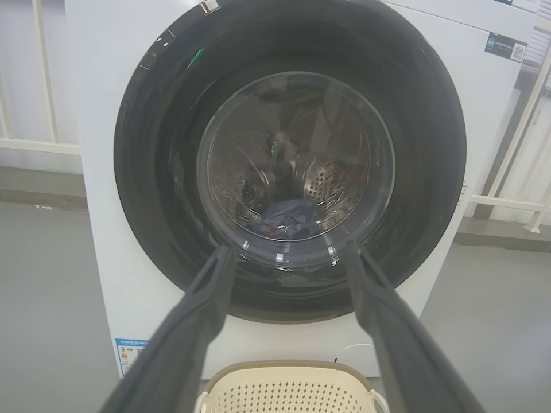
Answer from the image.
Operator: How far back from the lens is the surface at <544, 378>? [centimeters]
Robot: 66 centimeters
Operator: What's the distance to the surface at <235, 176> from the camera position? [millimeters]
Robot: 440 millimeters
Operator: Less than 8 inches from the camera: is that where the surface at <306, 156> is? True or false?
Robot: false
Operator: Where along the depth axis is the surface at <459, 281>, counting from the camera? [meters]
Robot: 1.08 meters
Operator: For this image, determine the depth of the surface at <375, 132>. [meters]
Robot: 0.41 meters
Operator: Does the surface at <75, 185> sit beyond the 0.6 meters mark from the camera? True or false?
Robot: true
